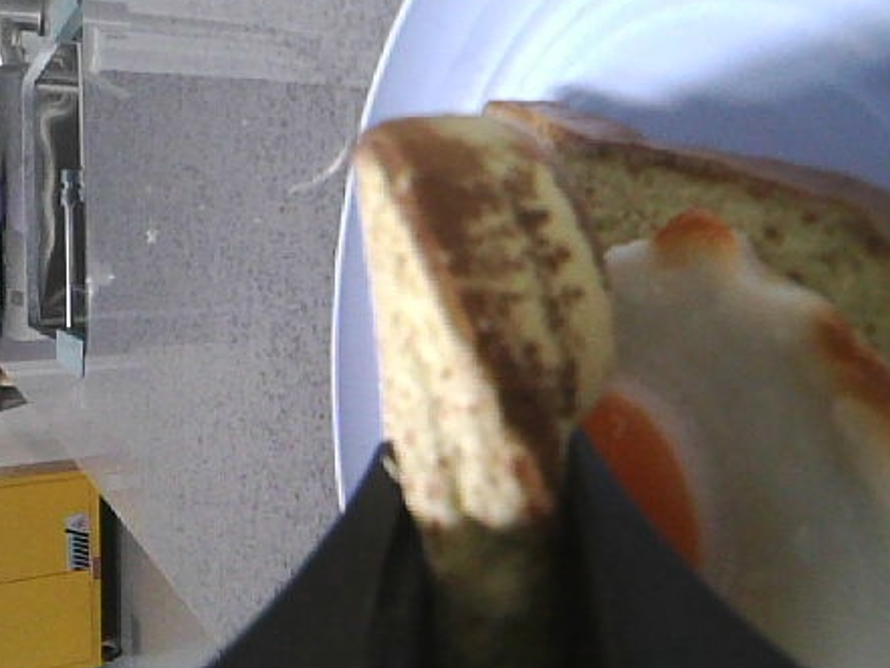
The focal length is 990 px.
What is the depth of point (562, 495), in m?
0.09
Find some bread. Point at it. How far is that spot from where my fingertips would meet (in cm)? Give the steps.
Where the fingertips would meet: pixel (491, 511), depth ≈ 11.7 cm
Bread: pixel (493, 307), depth ≈ 9.4 cm
Ahead = object depth − fingertip depth = 9.4 − 11.7 = -2.3 cm
Right of the fingertips ≈ 0.0 cm
Down from the fingertips ≈ -2.5 cm
Straight-line distance = √(ahead² + right² + down²) = √((-2.3)² + 0.0² + (-2.5)²) = 3.4 cm
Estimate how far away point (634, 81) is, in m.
0.20
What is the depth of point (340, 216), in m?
0.33
